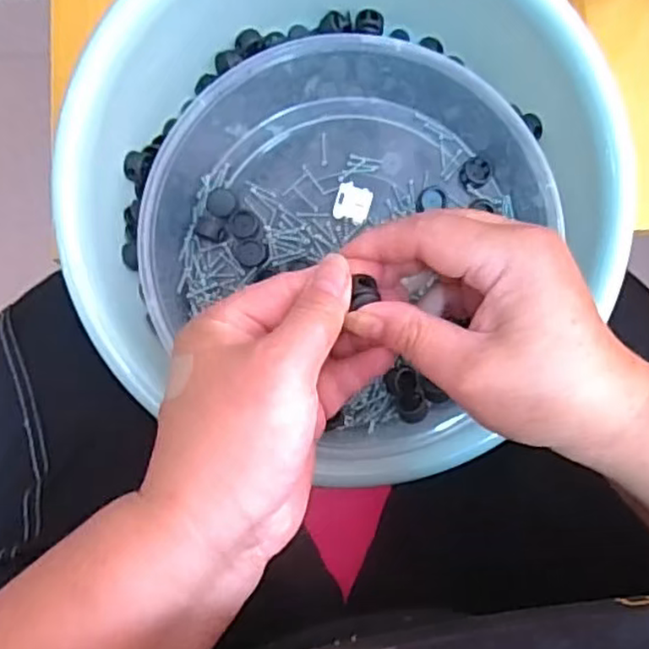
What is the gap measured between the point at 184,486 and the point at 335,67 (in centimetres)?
31.4

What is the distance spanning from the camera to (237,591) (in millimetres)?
250

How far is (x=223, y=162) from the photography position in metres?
0.423

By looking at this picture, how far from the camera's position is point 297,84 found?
0.449m

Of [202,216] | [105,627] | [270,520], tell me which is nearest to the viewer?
[105,627]

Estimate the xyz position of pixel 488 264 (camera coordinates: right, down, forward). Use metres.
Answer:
(0.062, -0.023, 0.254)

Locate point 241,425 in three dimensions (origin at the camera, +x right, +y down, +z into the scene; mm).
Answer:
(-28, 35, 233)

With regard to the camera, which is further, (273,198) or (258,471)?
(273,198)

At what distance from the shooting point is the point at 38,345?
1.245 ft

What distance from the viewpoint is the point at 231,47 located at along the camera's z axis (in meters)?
0.433

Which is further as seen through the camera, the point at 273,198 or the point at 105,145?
the point at 273,198

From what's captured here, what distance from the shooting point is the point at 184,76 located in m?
0.419

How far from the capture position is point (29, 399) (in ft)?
1.205

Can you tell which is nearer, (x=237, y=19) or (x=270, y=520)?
(x=270, y=520)

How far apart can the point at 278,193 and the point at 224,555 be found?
0.240 m

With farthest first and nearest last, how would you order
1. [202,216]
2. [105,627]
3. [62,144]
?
[202,216], [62,144], [105,627]

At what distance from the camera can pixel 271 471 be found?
0.236m

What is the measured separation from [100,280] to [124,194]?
2.34 inches

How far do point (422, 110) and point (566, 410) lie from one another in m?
0.255

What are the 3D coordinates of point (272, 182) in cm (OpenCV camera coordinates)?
(-3.1, -8.7, 41.8)

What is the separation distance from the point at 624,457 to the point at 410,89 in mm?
282

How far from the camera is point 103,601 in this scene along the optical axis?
217 mm
